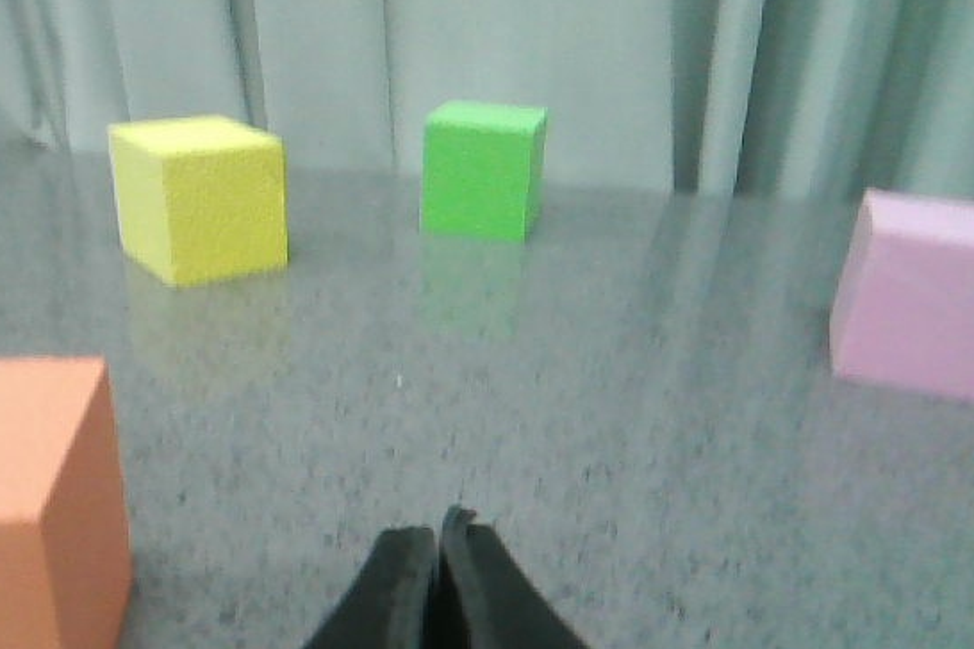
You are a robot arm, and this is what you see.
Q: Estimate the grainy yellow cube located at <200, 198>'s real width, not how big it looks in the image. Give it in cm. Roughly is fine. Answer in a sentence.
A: The grainy yellow cube located at <200, 198> is roughly 8 centimetres across.
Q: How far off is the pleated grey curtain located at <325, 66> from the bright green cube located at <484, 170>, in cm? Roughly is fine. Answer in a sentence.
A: Measured in 3D, the distance from the bright green cube located at <484, 170> to the pleated grey curtain located at <325, 66> is 18 centimetres.
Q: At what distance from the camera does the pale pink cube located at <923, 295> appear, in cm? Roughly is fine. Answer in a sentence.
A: The camera sees the pale pink cube located at <923, 295> at a depth of 33 centimetres.
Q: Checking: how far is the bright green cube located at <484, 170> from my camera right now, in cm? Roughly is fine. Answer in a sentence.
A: Seen from the camera, the bright green cube located at <484, 170> lies at a depth of 48 centimetres.
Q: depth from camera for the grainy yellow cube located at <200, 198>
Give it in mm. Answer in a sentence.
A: The grainy yellow cube located at <200, 198> appears at a camera distance of 398 millimetres.
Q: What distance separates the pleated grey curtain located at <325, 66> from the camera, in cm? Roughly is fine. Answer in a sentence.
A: The estimated depth of the pleated grey curtain located at <325, 66> from the camera is 59 centimetres.
